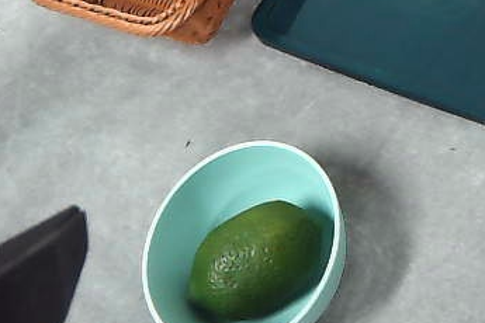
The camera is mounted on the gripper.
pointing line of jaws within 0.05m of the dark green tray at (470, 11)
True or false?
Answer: false
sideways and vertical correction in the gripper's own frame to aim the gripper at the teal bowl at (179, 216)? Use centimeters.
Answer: left 8, then down 15
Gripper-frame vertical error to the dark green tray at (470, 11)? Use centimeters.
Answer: down 5
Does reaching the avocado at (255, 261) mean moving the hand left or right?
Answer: left
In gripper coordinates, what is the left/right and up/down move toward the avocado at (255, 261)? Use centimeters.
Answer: left 3, then down 15
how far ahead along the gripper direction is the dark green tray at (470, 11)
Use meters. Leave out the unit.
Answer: 0.32
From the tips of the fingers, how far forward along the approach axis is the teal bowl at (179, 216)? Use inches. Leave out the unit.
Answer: 9
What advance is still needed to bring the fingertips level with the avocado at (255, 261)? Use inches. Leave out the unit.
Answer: 7
